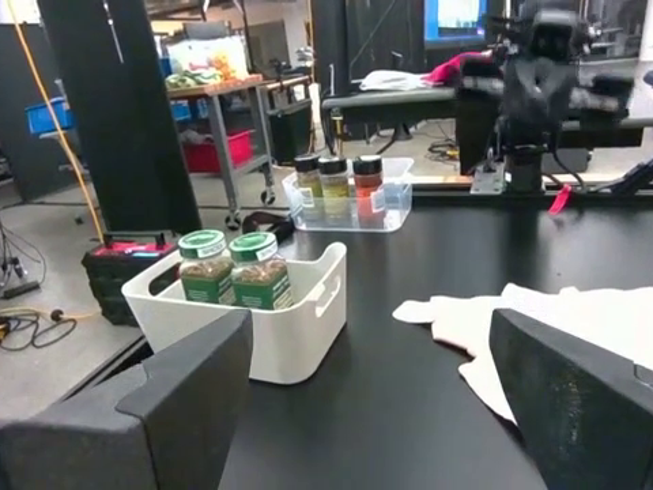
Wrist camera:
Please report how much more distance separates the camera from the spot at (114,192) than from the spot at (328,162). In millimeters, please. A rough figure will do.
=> 2510
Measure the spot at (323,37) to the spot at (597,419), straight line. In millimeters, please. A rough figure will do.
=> 1481
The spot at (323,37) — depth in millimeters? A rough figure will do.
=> 1383
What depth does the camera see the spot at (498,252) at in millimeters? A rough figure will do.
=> 564
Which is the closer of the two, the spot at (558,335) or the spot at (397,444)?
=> spot at (558,335)
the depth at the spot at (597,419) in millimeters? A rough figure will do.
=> 67
